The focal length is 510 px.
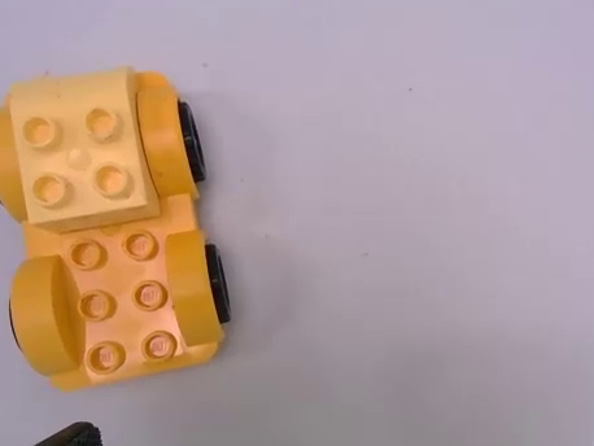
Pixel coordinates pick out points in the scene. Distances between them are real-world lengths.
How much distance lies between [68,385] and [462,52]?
18.6 centimetres

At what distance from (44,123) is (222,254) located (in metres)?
0.068

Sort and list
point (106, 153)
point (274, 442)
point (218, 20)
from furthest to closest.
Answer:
point (218, 20) → point (274, 442) → point (106, 153)

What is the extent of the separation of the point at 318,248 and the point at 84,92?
8.9 centimetres

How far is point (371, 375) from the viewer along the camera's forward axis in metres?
0.183

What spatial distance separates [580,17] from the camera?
8.25 inches

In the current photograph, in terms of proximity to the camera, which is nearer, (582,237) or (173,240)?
(173,240)

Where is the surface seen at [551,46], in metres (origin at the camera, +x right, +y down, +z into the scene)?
(0.106, -0.074, 0.207)

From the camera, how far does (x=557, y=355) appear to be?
0.188 metres

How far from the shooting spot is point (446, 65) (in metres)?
0.202

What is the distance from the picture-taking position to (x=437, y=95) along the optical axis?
0.200 meters

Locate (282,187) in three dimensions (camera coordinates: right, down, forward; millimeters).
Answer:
(-5, -13, 191)

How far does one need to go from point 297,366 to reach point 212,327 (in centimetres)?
4.0

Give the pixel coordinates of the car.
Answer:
(110, 223)

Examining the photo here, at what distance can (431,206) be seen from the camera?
0.193 meters

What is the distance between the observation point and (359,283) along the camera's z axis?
0.187m

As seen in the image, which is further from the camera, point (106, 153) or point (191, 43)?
point (191, 43)

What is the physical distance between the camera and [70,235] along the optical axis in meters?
0.160
